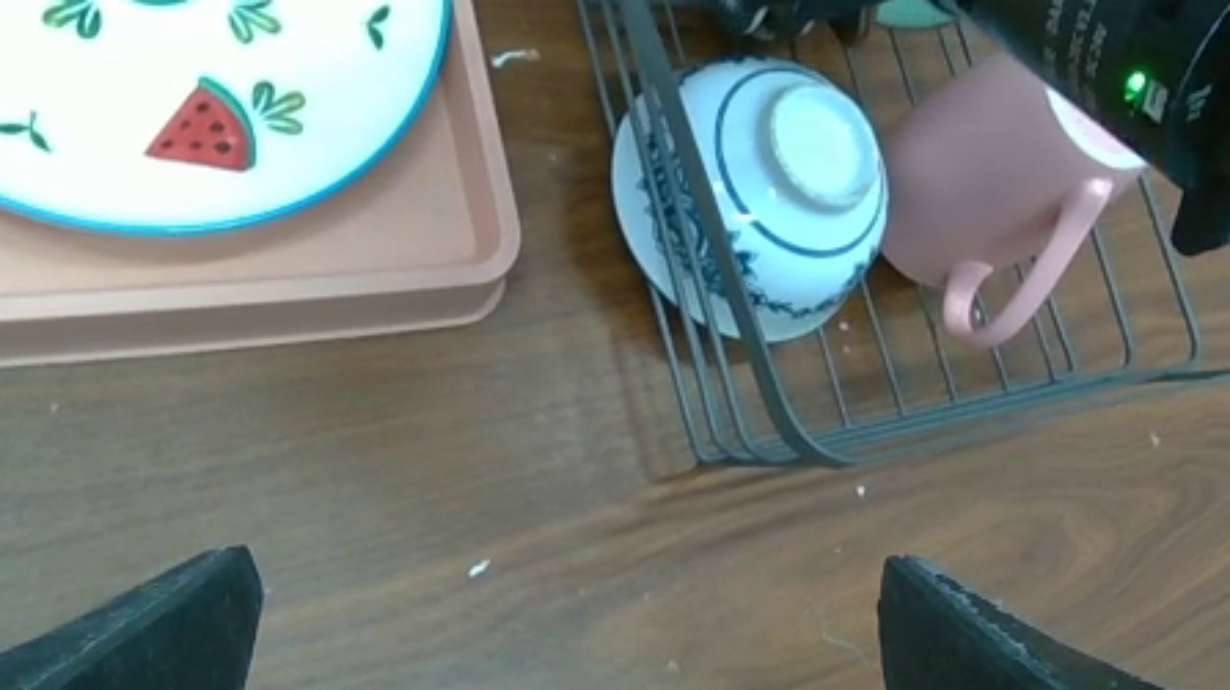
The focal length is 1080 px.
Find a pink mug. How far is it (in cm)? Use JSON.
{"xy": [1005, 177], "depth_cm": 40.3}
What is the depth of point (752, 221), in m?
0.388
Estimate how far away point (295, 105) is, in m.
0.366
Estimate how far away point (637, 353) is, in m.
0.433
